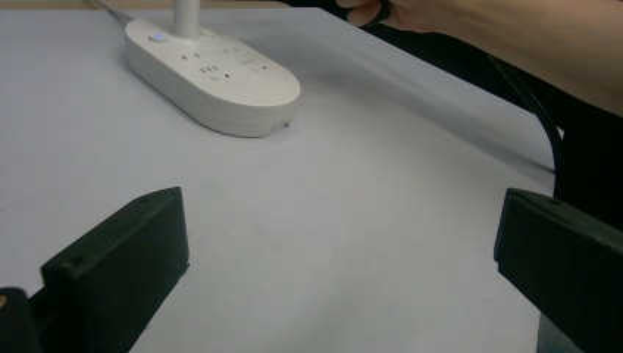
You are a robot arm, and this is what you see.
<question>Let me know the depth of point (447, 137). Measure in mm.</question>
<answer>361 mm.</answer>
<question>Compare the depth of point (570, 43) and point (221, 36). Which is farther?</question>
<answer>Point (221, 36) is farther.</answer>
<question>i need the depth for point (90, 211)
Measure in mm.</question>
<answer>170 mm from the camera.</answer>
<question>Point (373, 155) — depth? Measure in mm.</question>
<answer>About 291 mm from the camera.</answer>
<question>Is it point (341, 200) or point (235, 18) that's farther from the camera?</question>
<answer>The farther one is point (235, 18).</answer>
